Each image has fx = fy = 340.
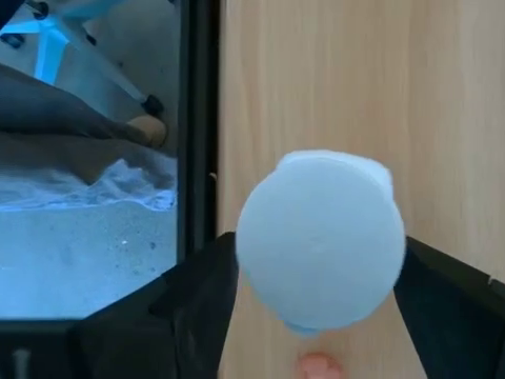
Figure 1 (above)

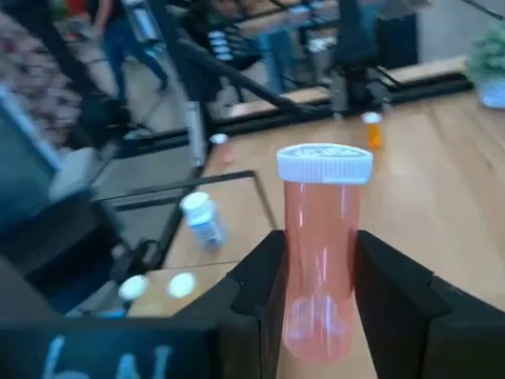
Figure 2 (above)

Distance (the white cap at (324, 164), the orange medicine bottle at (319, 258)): 3 centimeters
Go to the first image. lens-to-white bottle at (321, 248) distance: 7 centimeters
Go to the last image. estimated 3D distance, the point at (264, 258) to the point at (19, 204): 142 centimeters
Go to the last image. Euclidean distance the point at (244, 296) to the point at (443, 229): 45 centimeters
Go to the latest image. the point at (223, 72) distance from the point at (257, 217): 35 centimeters
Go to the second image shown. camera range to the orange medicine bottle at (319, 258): 10 centimeters
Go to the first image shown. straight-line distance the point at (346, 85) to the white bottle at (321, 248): 11 centimeters
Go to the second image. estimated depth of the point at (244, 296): 7 centimeters
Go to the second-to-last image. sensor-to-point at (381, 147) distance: 15 centimeters
